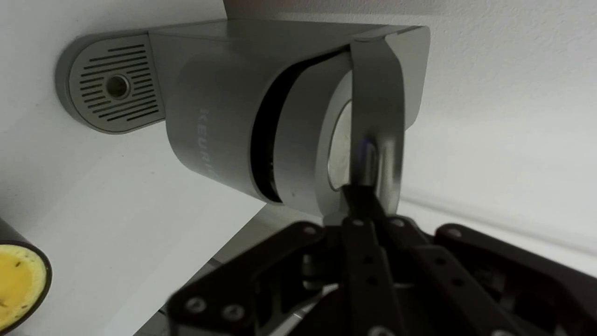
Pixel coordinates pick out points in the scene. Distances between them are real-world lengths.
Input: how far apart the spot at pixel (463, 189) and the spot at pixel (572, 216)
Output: About 178 mm.
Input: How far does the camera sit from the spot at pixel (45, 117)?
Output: About 355 mm.
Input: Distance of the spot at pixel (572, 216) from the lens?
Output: About 600 mm.
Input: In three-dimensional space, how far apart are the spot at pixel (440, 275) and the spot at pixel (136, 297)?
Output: About 539 mm.
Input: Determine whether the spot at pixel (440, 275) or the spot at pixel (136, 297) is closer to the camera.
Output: The spot at pixel (440, 275).
